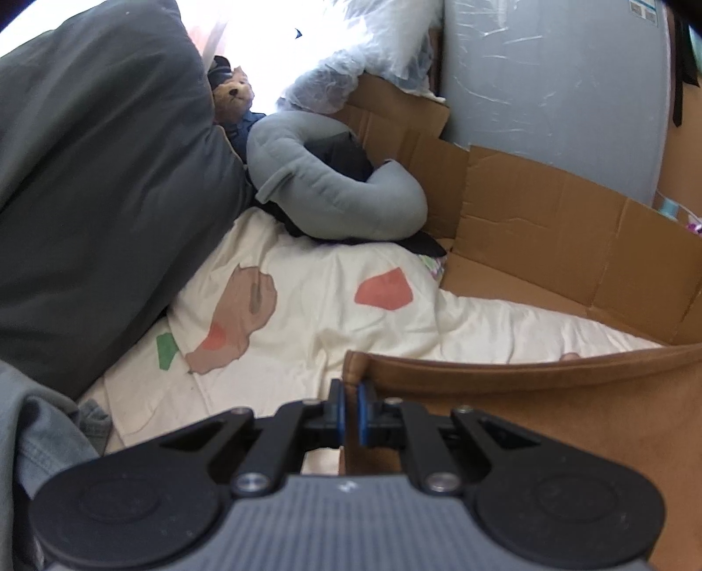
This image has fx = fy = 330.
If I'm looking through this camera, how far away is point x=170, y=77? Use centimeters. around 28.5 cm
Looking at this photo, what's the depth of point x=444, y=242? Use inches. around 24.9 in
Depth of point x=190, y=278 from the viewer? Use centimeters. around 37.8 cm
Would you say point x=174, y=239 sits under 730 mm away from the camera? yes
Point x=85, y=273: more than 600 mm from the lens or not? no
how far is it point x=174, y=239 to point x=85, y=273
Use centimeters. around 11.9 cm
